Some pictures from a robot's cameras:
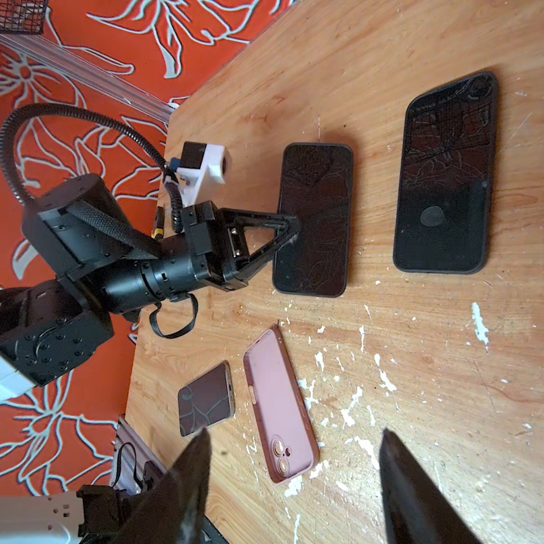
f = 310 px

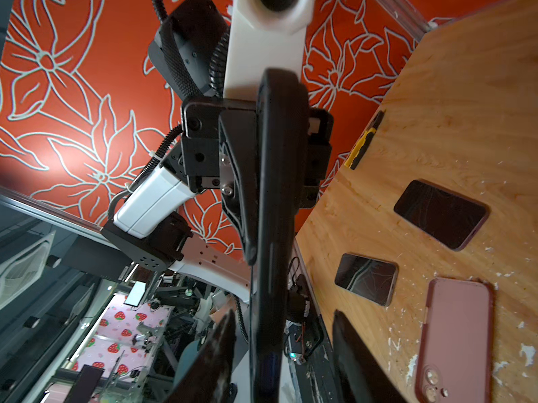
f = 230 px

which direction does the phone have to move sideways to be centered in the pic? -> Left.
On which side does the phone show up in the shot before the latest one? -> Right.
